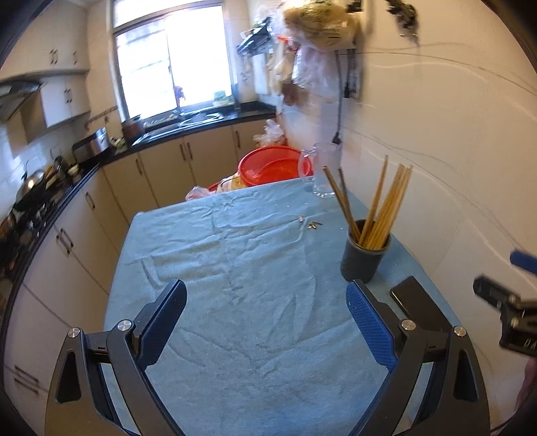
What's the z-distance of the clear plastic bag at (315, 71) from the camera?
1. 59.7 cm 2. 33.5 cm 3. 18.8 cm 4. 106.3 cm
1.

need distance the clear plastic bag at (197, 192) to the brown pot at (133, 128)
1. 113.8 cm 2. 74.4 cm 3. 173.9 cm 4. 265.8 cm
1.

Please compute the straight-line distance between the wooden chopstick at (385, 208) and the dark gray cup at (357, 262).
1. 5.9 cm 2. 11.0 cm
2.

